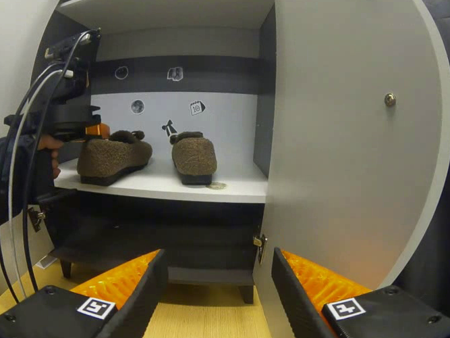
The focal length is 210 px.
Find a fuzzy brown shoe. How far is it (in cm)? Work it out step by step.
Position in the image: (195, 159)
Edges: (173, 161), (215, 155)
Span in the image = sqrt((215 - 173)^2 + (161 - 155)^2) = 42 px
Real span ≈ 7.5 cm
Depth = focal length * real span / span in the image = 210 * 7.5 / 42 = 37.5 cm
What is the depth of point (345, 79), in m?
0.128
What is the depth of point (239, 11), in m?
0.397
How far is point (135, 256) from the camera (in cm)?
38.4
